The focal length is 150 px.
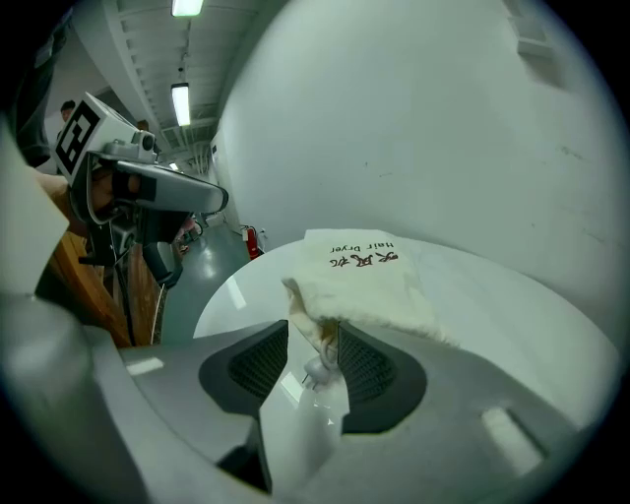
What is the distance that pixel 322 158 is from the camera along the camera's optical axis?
58.5 cm

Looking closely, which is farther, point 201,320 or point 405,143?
point 405,143

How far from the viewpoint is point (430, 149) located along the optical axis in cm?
28.4

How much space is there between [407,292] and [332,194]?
551mm

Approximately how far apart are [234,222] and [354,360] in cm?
324.7

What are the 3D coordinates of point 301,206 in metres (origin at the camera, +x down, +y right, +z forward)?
(-0.247, -0.069, 0.829)

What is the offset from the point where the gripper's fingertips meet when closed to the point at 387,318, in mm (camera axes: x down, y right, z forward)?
(9, 72, 11)

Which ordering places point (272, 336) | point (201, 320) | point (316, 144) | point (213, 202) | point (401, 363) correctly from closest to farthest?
point (401, 363)
point (272, 336)
point (213, 202)
point (201, 320)
point (316, 144)

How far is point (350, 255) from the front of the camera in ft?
0.795

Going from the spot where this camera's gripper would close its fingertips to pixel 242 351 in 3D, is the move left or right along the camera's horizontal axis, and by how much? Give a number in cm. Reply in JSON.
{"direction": "left", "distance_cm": 2.7}

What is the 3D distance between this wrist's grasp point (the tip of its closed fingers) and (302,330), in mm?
99

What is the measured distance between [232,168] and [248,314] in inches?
89.07

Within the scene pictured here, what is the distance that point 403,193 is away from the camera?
392 millimetres

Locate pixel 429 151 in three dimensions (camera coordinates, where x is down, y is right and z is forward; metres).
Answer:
(-0.257, 0.302, 0.287)

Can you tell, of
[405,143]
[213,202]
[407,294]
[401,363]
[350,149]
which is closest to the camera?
[401,363]

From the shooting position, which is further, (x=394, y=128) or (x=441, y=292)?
(x=394, y=128)

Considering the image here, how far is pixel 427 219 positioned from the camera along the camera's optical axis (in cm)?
36.0

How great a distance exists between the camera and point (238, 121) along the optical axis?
1172 millimetres

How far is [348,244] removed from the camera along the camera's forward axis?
0.268 metres

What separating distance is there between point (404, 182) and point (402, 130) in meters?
0.153

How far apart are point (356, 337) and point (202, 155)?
5.020 metres

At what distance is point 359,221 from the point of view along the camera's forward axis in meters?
0.557

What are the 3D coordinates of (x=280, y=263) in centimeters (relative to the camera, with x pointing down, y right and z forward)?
(3.4, -8.3, 35.7)

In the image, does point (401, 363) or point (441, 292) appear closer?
point (401, 363)

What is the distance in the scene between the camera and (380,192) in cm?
45.0

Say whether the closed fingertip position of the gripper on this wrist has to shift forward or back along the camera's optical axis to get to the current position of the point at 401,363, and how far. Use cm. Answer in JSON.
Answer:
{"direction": "back", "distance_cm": 5.9}

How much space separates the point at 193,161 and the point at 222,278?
13.425ft
